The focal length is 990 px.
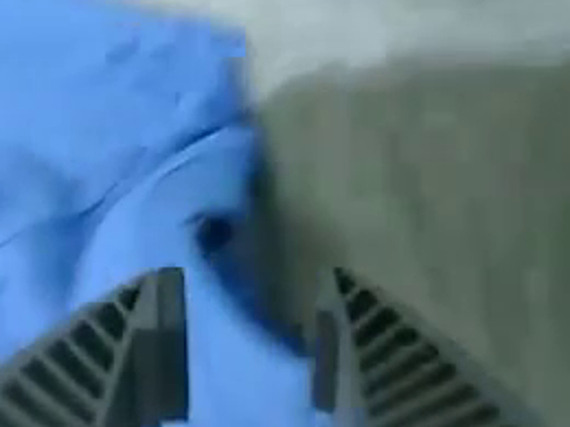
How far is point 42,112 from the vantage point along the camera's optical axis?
0.980ft

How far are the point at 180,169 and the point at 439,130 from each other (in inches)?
3.29

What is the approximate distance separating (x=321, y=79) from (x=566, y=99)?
2.87 inches

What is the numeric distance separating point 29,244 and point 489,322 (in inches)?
5.28

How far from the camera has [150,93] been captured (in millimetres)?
300

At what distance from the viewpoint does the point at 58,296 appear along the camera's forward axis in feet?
0.903

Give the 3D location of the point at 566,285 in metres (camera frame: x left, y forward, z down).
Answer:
(-0.081, 0.292, 0.020)

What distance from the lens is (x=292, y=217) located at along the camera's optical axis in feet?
0.987

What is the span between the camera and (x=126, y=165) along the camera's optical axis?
298mm

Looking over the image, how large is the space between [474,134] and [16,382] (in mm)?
213

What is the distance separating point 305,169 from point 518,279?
7.0 cm

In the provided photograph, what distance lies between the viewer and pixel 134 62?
0.983 feet

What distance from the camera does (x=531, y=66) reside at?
0.975 feet

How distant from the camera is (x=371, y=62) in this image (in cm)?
30.2

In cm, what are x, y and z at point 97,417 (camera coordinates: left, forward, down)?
(1.9, 10.3, 2.1)

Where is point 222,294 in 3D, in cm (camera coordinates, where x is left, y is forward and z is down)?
(1.5, 23.5, 1.9)

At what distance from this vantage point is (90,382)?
0.110m

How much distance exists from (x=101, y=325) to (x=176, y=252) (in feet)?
0.388
